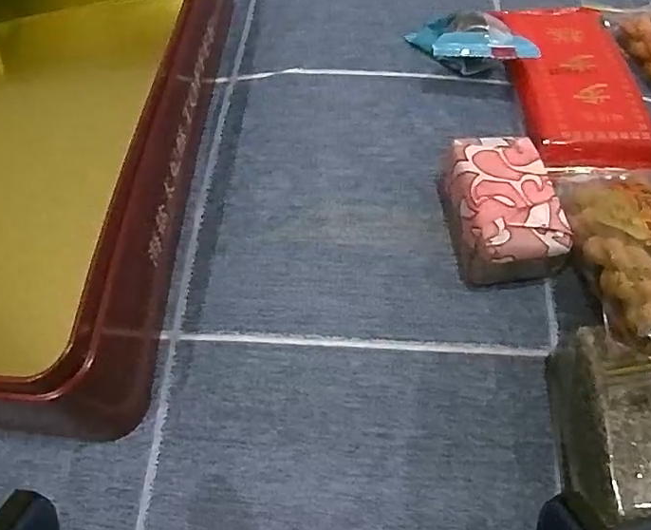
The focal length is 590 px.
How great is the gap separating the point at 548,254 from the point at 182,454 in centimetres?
13.0

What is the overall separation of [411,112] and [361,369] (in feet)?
0.367

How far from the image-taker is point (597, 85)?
0.220m

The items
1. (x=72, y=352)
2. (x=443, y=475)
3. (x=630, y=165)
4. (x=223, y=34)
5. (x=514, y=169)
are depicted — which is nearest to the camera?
(x=72, y=352)

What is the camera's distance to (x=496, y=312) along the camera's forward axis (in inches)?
7.29

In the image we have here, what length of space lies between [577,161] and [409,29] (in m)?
0.105

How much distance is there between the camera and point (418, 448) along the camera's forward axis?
0.164 metres

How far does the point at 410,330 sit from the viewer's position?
184mm

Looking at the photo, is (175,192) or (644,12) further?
(644,12)

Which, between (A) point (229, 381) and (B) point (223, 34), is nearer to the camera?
(A) point (229, 381)

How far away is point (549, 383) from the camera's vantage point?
0.172 meters

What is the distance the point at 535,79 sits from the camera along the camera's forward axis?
0.226m

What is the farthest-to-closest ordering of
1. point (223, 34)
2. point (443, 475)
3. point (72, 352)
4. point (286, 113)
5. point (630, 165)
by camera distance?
point (223, 34)
point (286, 113)
point (630, 165)
point (443, 475)
point (72, 352)

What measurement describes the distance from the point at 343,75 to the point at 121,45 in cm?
11.4

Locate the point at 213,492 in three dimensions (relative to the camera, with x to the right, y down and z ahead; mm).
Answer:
(-33, 67, 159)

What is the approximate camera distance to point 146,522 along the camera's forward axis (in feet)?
0.508

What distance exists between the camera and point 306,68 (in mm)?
248

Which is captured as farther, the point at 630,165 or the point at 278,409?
the point at 630,165

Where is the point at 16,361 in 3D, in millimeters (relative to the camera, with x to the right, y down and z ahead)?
(-110, 33, 185)

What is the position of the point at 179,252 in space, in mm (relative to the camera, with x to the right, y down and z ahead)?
(-52, -5, 203)

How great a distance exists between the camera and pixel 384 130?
228 mm

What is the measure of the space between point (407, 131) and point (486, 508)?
14.4 cm
